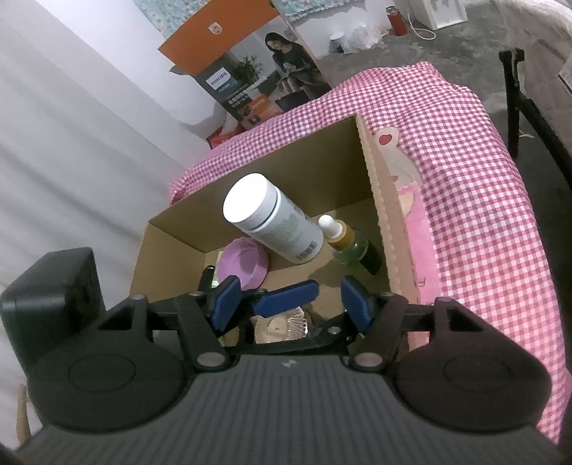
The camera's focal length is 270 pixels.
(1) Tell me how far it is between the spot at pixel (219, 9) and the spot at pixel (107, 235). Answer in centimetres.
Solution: About 120.0 cm.
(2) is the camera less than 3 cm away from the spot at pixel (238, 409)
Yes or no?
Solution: no
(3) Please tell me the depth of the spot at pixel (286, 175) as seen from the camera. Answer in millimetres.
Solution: Roughly 275 mm from the viewpoint.
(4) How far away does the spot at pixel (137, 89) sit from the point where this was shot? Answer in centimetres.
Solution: That's 109.9 cm.
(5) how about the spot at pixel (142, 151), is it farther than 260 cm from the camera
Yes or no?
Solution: no
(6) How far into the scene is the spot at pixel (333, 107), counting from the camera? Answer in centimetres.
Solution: Maybe 38.8 cm.
